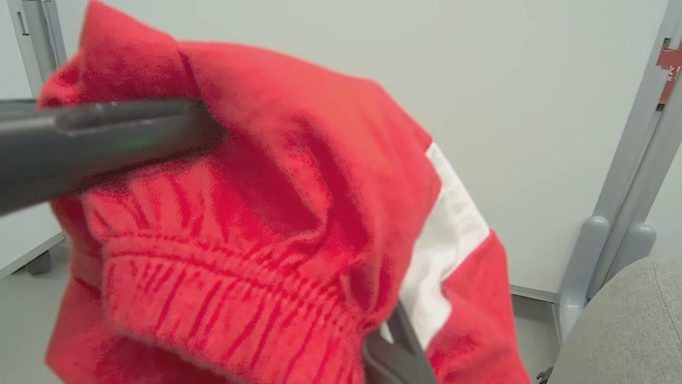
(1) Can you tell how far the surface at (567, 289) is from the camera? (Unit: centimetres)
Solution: 78.6cm.
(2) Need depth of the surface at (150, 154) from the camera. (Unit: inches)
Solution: 3.9in.
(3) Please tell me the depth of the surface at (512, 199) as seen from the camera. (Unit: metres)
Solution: 0.771m.
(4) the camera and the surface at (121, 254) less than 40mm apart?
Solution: No.
